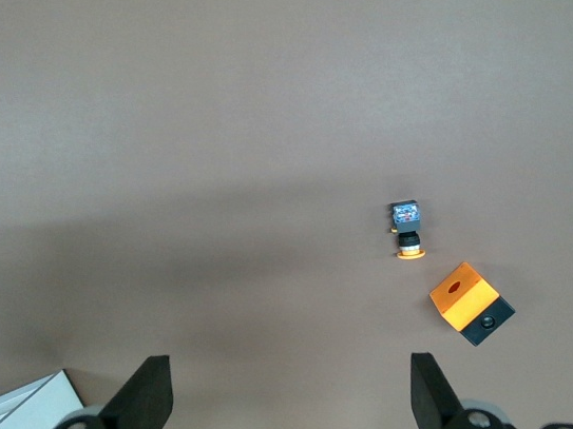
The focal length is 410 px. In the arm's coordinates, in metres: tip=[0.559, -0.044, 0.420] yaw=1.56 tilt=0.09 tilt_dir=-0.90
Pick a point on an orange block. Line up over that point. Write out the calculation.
Orange block: at (464, 295)
Where the gripper would land: (328, 204)
Offset right in the image ≈ 0.175 m
Offset up in the image ≈ -0.108 m
Image right, in the arm's axes = (cos(yaw), sin(yaw)) = (cos(1.56), sin(1.56)) = (0.011, 1.000)
Image up, in the arm's axes = (-sin(yaw), cos(yaw)) = (-1.000, 0.011)
Move = offset right · image right + offset up · image up = 0.175 · (0.011, 1.000) + (-0.108) · (-1.000, 0.011) = (0.110, 0.174) m
Goal = tip + move = (0.559, -0.044) + (0.110, 0.174) = (0.669, 0.130) m
Distance to move = √(0.110² + 0.174²) = 0.206 m
Lined up before the move (within 0.02 m)? 0.206 ≥ 0.02, so no
